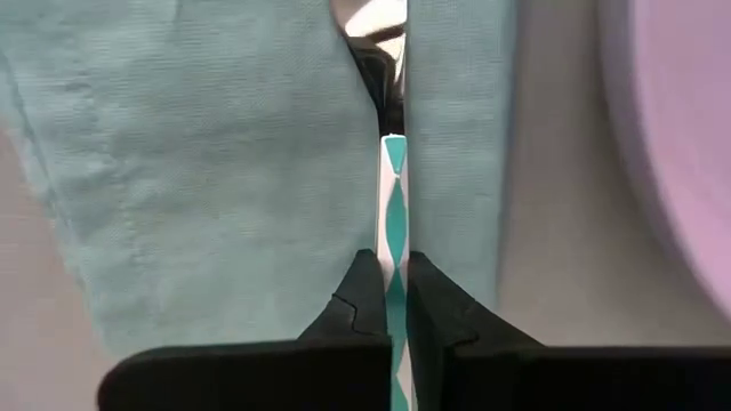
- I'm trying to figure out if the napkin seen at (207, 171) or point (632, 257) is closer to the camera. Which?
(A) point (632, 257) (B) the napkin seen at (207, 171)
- B
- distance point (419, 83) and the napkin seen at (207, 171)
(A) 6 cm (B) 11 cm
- A
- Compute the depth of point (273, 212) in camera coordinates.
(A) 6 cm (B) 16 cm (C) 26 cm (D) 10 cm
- D
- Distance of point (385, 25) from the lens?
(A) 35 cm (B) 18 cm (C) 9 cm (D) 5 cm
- C
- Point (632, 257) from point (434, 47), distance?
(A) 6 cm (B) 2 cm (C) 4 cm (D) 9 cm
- D
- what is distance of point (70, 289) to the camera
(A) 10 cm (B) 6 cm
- A
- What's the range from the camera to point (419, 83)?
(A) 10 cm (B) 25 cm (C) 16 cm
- A
